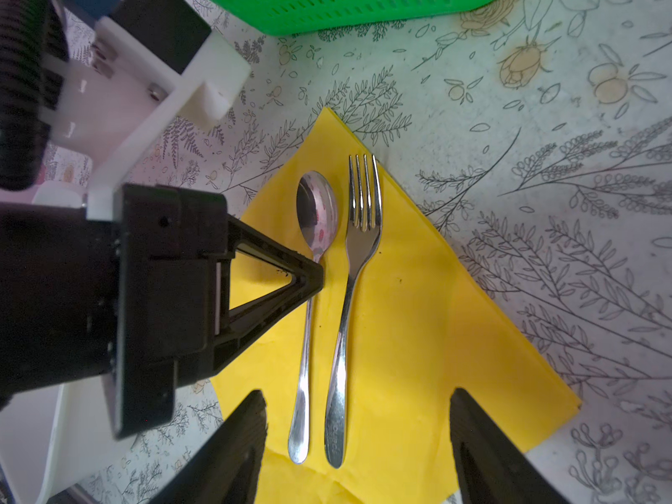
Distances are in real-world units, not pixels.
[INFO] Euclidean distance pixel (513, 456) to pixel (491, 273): 8.0 cm.
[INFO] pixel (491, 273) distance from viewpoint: 12.8 cm.
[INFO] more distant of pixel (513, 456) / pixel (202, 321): Pixel (202, 321).
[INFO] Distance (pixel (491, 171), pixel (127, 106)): 15.7 cm.
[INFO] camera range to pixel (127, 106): 11.3 cm.
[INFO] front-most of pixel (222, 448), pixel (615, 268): Pixel (222, 448).
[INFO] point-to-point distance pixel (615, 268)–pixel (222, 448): 14.6 cm.
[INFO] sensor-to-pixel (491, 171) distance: 13.1 cm.
